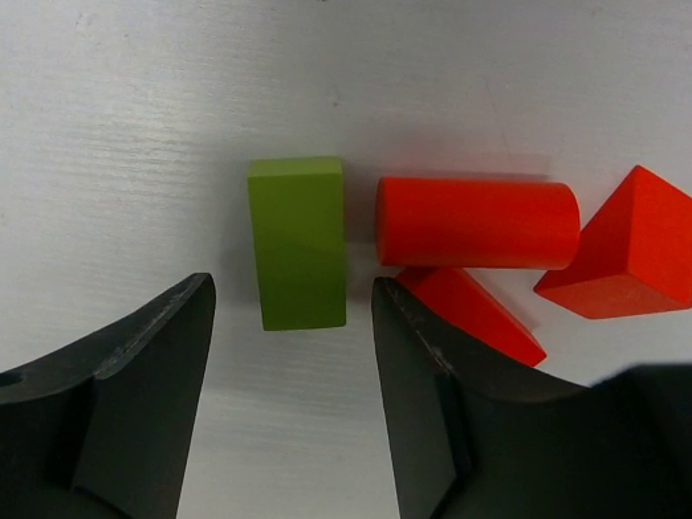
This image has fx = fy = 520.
### In a 1x2 grid whose cells are indexed by increasing x, which cell contains the red wooden block seen at (633, 266), column 0 or column 1?
[A] column 1 [B] column 0
A

### Should a gripper that must stay clear of the red wooden cylinder seen at (432, 220) avoid moving right from the red wooden block seen at (633, 266), as seen by the camera?
[A] no [B] yes
A

### Seen from the camera, does reaching the lime-green block seen at (294, 192) from its right put the hand between the red wooden cylinder seen at (432, 220) and the lime-green block seen at (294, 192)?
[A] yes [B] no
A

